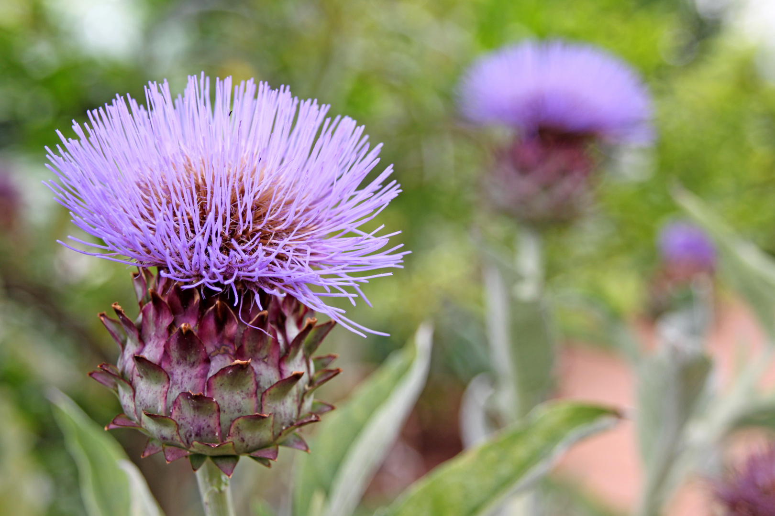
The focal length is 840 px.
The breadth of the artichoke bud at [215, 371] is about 0.069 m.
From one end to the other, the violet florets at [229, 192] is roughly 0.107 m.
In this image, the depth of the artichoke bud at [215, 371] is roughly 0.235 m.
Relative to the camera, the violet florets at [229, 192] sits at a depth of 0.235 m.
